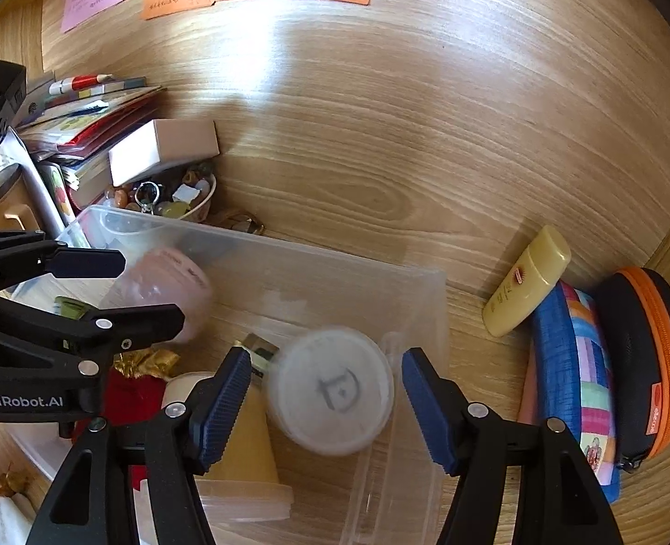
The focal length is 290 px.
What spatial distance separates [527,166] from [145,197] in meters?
0.29

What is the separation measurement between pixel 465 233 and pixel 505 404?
0.14 meters

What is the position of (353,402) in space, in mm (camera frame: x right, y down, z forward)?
(9, 64, 132)

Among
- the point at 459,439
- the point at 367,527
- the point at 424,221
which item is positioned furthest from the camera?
the point at 424,221

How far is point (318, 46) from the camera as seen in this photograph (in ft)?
0.51

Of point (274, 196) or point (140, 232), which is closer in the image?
point (140, 232)

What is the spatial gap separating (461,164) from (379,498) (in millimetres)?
229

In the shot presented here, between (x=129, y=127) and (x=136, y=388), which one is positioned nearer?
(x=136, y=388)

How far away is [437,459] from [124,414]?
15.8 cm

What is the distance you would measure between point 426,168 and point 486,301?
0.465 ft

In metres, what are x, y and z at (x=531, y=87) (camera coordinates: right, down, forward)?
(0.133, -0.125, 0.128)

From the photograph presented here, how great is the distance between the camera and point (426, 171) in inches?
7.85

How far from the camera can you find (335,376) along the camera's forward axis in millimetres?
135

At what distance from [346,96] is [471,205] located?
0.12m

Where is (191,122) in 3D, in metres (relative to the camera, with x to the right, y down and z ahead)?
(-0.114, -0.122, 0.187)

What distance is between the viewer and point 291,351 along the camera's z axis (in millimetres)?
134

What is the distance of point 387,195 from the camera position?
0.22 m

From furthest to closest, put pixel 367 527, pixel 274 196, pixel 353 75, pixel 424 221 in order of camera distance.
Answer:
pixel 274 196 > pixel 424 221 > pixel 353 75 > pixel 367 527

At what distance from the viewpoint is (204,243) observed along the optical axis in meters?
0.16

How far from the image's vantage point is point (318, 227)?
25.9 centimetres

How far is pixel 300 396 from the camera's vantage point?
0.411 ft

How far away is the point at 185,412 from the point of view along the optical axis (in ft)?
0.22
